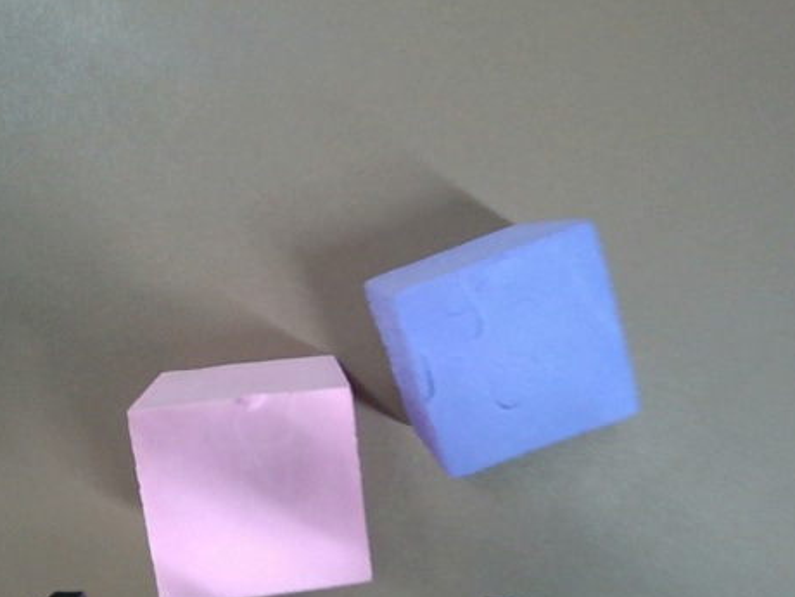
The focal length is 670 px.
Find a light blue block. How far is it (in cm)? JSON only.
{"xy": [502, 331], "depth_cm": 18.6}
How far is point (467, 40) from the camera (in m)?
0.229
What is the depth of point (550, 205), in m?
0.242
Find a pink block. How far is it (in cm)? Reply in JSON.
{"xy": [244, 449], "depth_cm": 18.4}
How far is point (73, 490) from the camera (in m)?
0.244
